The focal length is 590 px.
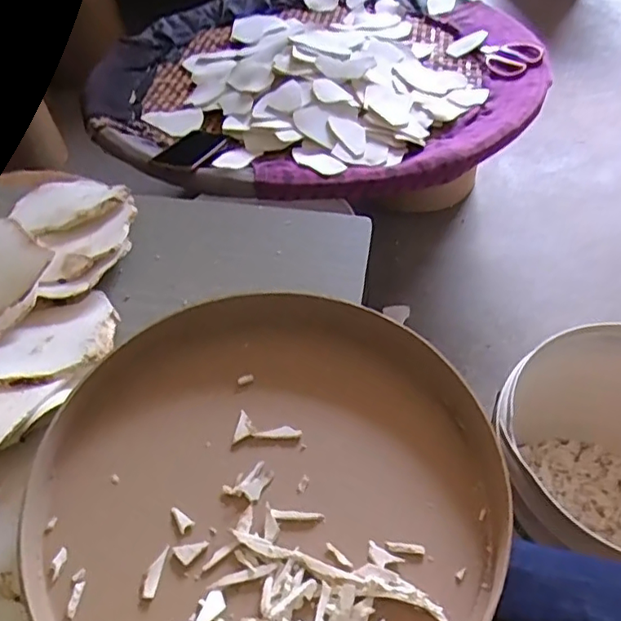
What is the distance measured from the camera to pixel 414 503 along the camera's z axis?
1.352ft

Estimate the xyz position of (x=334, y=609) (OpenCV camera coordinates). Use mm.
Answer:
(14, 181, 357)

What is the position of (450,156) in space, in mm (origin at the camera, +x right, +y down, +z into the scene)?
(217, -238, 904)

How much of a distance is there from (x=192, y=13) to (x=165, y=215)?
40.24 inches

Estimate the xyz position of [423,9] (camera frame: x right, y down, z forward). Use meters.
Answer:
(0.255, -0.682, 1.321)

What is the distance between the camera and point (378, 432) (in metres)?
0.45

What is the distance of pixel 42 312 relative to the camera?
50.4 cm

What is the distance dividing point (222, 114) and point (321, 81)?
0.19m

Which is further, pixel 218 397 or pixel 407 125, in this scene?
pixel 407 125

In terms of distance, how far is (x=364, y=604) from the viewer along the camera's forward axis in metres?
0.36

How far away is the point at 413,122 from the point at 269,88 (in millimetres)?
268

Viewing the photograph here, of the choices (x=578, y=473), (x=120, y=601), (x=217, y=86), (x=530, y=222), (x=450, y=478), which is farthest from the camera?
(x=530, y=222)

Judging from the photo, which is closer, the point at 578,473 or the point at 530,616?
the point at 530,616

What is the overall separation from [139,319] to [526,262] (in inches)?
35.62

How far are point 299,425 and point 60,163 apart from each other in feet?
4.23

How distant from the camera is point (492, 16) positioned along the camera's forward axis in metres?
1.18

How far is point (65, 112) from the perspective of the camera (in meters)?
1.60

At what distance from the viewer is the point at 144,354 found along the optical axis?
1.504 ft

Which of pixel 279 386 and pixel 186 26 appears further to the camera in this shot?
pixel 186 26

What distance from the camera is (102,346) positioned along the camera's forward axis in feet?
1.52

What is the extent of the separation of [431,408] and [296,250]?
210 mm

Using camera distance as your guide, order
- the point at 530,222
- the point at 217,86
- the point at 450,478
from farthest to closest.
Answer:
the point at 530,222, the point at 217,86, the point at 450,478

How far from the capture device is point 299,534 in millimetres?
394
